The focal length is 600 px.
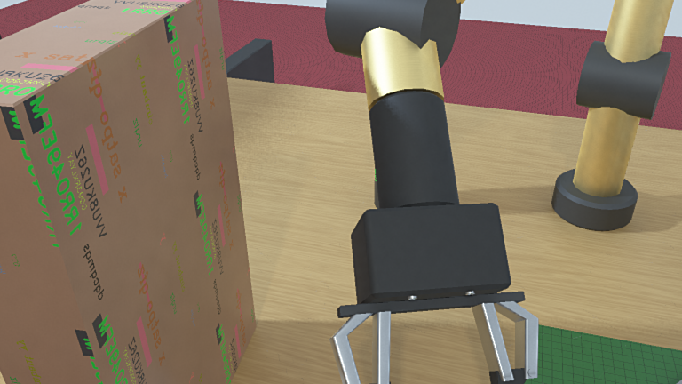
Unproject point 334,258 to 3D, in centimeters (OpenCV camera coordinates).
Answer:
(-0.7, 6.8, 61.1)

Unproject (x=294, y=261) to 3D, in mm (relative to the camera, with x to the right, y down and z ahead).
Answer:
(-47, 71, 607)

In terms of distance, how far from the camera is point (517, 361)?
1.171 ft

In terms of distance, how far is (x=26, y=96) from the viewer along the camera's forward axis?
224 mm

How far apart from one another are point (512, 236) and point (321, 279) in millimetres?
215

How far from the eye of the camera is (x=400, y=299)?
342 millimetres

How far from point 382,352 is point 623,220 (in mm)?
418

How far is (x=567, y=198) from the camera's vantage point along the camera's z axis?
2.117ft

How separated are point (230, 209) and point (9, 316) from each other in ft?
0.587

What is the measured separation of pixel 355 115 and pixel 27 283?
684 mm

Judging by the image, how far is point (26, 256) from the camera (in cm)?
25.7

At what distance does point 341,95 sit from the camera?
0.978 meters

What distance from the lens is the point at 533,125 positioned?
87.4cm

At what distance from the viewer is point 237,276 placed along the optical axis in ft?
1.534

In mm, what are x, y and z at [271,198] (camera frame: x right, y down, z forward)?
(-82, 8, 710)

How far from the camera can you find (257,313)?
1.785ft

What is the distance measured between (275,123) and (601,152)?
1.522ft
